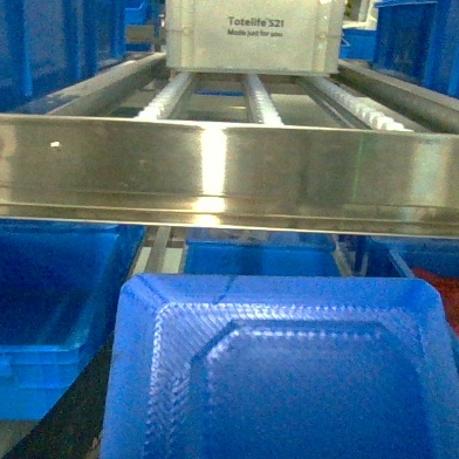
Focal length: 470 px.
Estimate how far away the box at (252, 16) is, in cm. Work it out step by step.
Physical size ≈ 36.4 cm
Endpoints: (167, 14), (342, 20)
Size in the image = √((342 − 167)² + (20 − 14)²) = 175 px
Depth = focal length × physical size ÷ size in the image = 470 × 36.4 ÷ 175 = 97.8 cm
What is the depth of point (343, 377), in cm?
6.3
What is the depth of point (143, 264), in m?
1.314
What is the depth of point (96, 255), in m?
1.106
